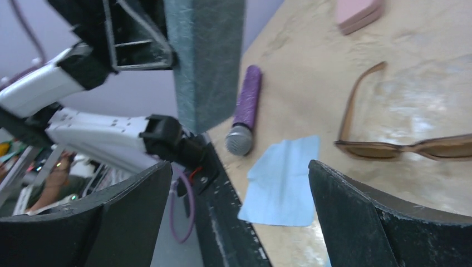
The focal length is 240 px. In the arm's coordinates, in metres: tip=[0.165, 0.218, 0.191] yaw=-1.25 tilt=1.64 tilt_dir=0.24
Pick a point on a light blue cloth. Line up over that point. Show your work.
Light blue cloth: pixel (278, 205)
Spot straight below the gripper: (373, 260)
Error right in the picture ≈ -0.096 m
Error up in the picture ≈ 0.104 m
Picture right, in the arm's axes = (cos(yaw), sin(yaw)) = (cos(-1.25), sin(-1.25)) = (0.315, -0.949)
Picture up, in the arm's axes = (-sin(yaw), cos(yaw)) = (0.949, 0.315)
Move = error right * picture right + error up * picture up = -0.096 * (0.315, -0.949) + 0.104 * (0.949, 0.315) = (0.068, 0.124) m
Goal = tip + move = (0.165, 0.218) + (0.068, 0.124) = (0.233, 0.342) m
Distance to move = sqrt(0.068^2 + 0.124^2) = 0.141 m
Lined up before the move (within 0.02 m)? 0.141 >= 0.02, so no
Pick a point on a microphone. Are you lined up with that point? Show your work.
Microphone: pixel (238, 137)
Spot straight below the gripper: (373, 260)
Error right in the picture ≈ -0.128 m
Error up in the picture ≈ 0.241 m
Picture right, in the arm's axes = (cos(yaw), sin(yaw)) = (cos(-1.25), sin(-1.25)) = (0.315, -0.949)
Picture up, in the arm's axes = (-sin(yaw), cos(yaw)) = (0.949, 0.315)
Move = error right * picture right + error up * picture up = -0.128 * (0.315, -0.949) + 0.241 * (0.949, 0.315) = (0.188, 0.197) m
Goal = tip + move = (0.165, 0.218) + (0.188, 0.197) = (0.353, 0.415) m
Distance to move = sqrt(0.188^2 + 0.197^2) = 0.272 m
Lined up (within 0.02 m)? 0.272 >= 0.02, so no
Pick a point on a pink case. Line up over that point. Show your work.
Pink case: pixel (372, 16)
Spot straight below the gripper: (373, 260)
Error right in the picture ≈ 0.156 m
Error up in the picture ≈ 0.316 m
Picture right, in the arm's axes = (cos(yaw), sin(yaw)) = (cos(-1.25), sin(-1.25)) = (0.315, -0.949)
Picture up, in the arm's axes = (-sin(yaw), cos(yaw)) = (0.949, 0.315)
Move = error right * picture right + error up * picture up = 0.156 * (0.315, -0.949) + 0.316 * (0.949, 0.315) = (0.349, -0.049) m
Goal = tip + move = (0.165, 0.218) + (0.349, -0.049) = (0.514, 0.169) m
Distance to move = sqrt(0.349^2 + (-0.049)^2) = 0.352 m
Lined up before the move (within 0.02 m)? 0.352 >= 0.02, so no
